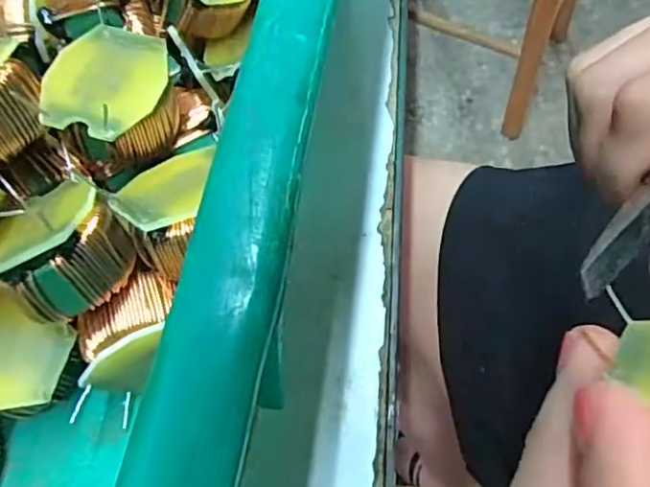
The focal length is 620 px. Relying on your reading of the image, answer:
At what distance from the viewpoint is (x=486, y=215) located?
43.1cm

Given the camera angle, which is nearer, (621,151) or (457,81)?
(621,151)

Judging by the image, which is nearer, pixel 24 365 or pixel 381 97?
pixel 24 365

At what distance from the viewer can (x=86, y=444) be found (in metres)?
0.145

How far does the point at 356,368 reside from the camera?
15.7cm

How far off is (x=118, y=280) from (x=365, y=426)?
0.068 m

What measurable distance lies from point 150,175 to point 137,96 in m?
0.018

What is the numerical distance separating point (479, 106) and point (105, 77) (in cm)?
107.6

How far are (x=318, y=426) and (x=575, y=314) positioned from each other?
11.33 inches

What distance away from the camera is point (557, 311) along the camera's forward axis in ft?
1.292

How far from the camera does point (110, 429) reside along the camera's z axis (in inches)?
5.78

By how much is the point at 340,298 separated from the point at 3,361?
0.270ft

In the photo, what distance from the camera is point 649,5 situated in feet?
4.229

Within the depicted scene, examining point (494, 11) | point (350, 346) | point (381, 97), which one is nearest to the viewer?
point (350, 346)

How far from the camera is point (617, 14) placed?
1261 mm

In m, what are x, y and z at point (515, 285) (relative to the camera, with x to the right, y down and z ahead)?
(0.127, 0.028, 0.411)

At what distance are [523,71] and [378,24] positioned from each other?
916mm

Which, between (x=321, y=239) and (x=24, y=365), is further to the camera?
(x=321, y=239)

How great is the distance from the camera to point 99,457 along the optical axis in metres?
0.144

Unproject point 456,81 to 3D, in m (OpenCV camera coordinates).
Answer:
(0.251, -0.310, 1.173)

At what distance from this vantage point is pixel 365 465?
0.478 feet

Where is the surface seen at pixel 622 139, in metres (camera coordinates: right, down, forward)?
(0.067, -0.024, 0.139)

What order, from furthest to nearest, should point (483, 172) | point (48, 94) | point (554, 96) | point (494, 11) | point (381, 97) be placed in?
point (494, 11) → point (554, 96) → point (483, 172) → point (381, 97) → point (48, 94)
